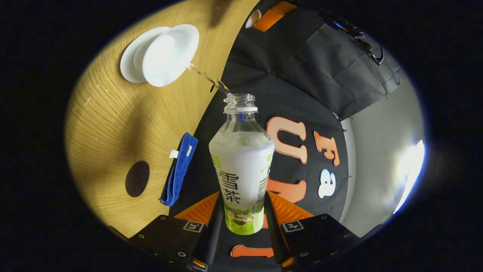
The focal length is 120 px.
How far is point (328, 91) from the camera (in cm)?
72.1
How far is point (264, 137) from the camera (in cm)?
8.9
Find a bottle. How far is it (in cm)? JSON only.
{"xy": [241, 166], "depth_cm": 8.1}
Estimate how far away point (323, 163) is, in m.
0.684
